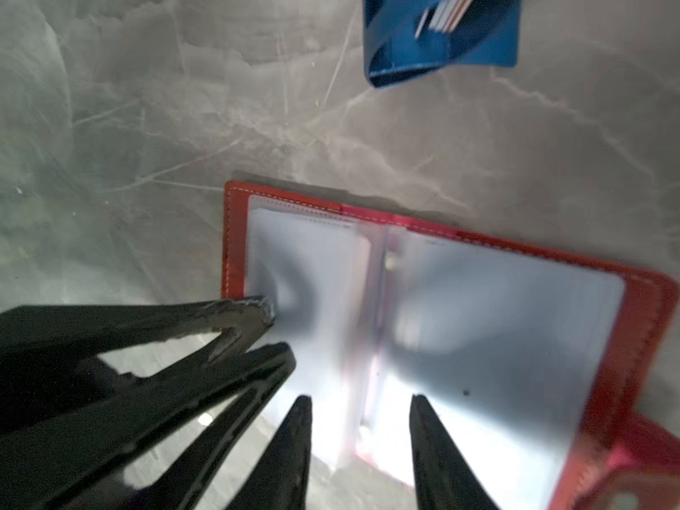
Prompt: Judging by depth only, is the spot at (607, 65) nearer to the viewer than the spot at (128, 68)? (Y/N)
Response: Y.

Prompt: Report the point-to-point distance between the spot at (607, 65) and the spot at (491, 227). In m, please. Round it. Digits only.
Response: 0.05

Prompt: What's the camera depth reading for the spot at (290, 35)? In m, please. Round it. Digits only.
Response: 0.11

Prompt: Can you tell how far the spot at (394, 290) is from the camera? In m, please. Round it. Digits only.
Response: 0.11

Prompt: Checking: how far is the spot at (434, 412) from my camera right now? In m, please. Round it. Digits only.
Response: 0.08

